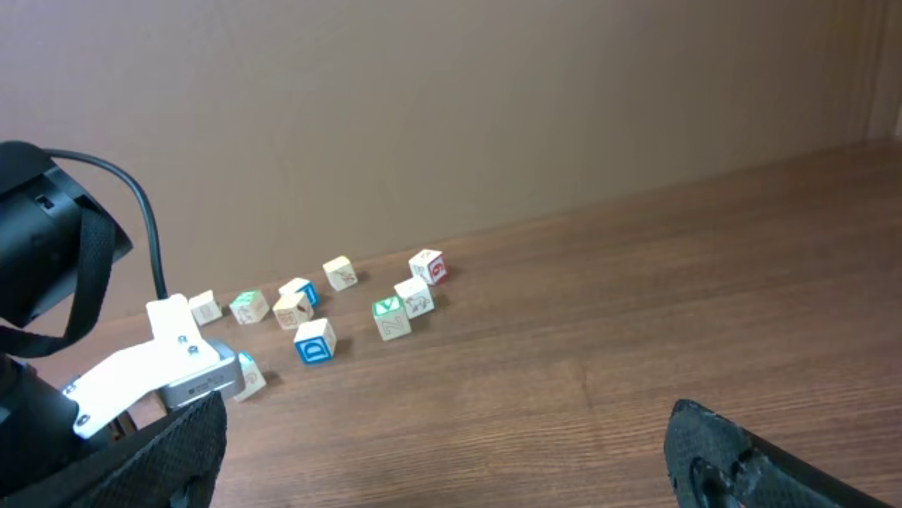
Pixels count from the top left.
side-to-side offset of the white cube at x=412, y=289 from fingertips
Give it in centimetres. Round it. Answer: That's 4 centimetres to the left.
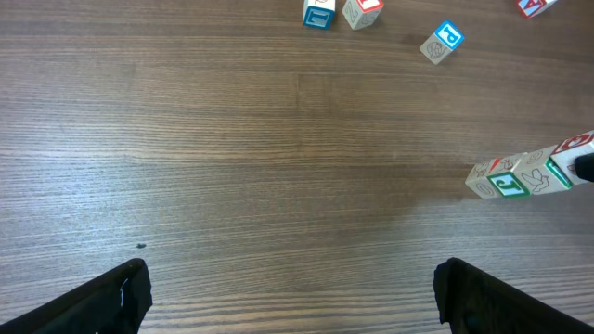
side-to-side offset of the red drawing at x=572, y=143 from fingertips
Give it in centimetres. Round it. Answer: That's 22 centimetres to the right.
